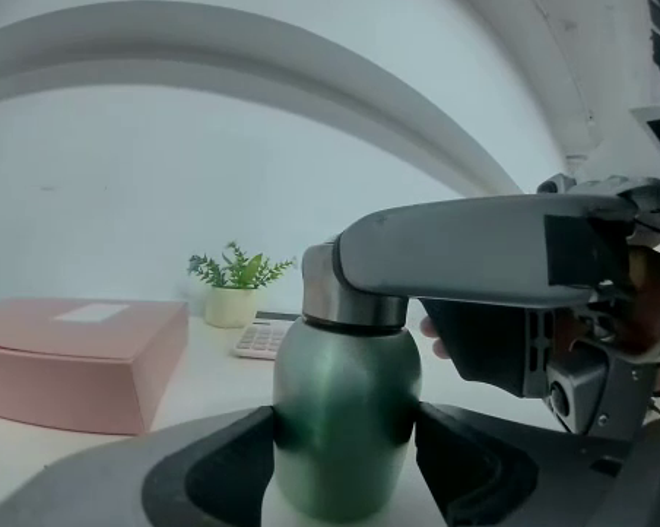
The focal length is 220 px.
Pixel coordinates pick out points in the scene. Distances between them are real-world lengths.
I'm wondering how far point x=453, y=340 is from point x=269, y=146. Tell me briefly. Roughly 0.599 metres in a straight line.
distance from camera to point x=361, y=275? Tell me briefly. About 0.063 metres from the camera.
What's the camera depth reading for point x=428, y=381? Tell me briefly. Depth: 0.239 metres.
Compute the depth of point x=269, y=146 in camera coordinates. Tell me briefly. 0.541 metres or so.
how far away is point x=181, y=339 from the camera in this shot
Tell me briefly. Roughly 0.260 metres.
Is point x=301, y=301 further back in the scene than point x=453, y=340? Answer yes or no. Yes.
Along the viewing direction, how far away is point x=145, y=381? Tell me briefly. It's roughly 0.122 metres from the lens.
